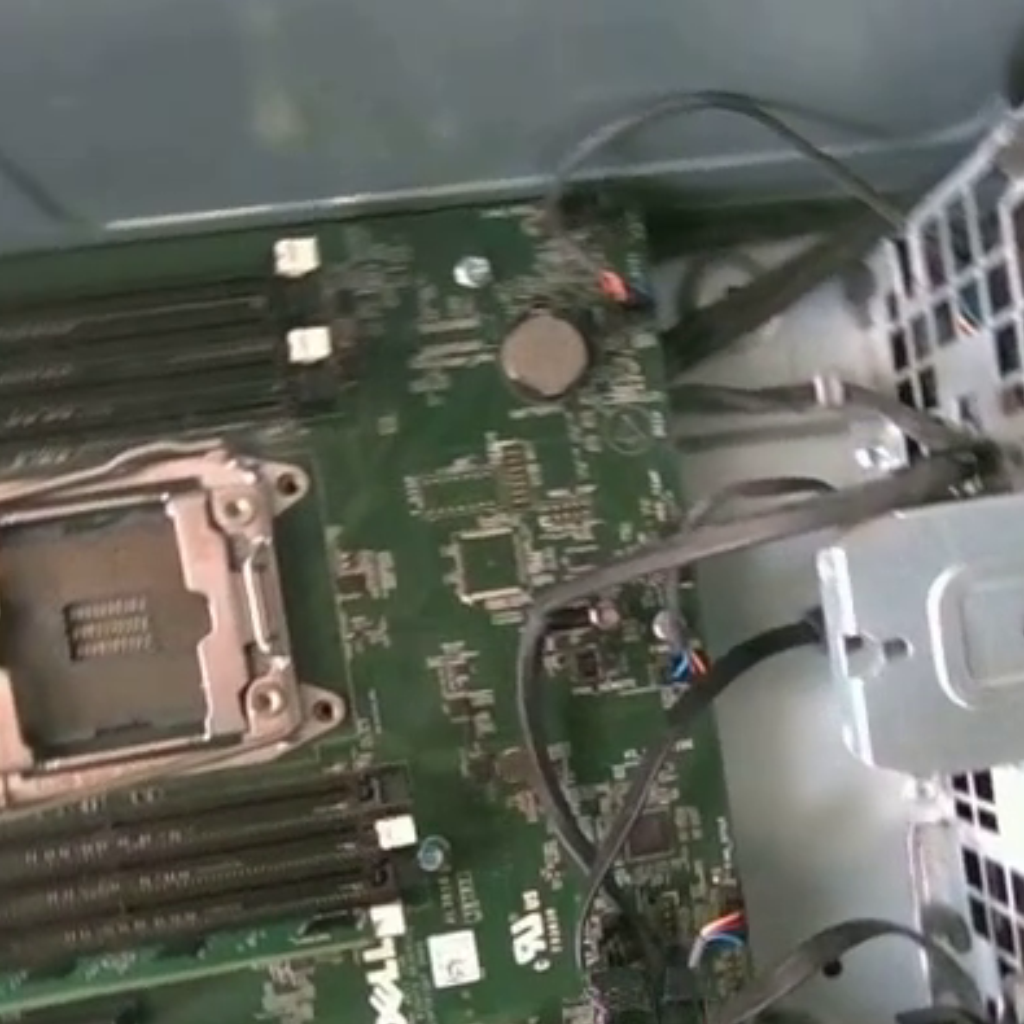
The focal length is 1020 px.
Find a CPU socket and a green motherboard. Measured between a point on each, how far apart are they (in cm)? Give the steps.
CPU socket: at (99, 602), depth: about 24.2 cm
Green motherboard: at (283, 906), depth: about 24.6 cm
Offset in the image plane: about 8.5 cm
Depth offset = 24.6 - 24.2 = 0.4 cm
Straight-line distance = sqrt(offset in the image plane^2 + depth offset^2) = sqrt(8.5^2 + 0.4^2) = 8.5 cm
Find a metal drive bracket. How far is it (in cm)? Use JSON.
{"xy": [1004, 628], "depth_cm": 18.5}
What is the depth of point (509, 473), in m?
0.256
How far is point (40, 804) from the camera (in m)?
0.241
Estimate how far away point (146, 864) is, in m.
0.244
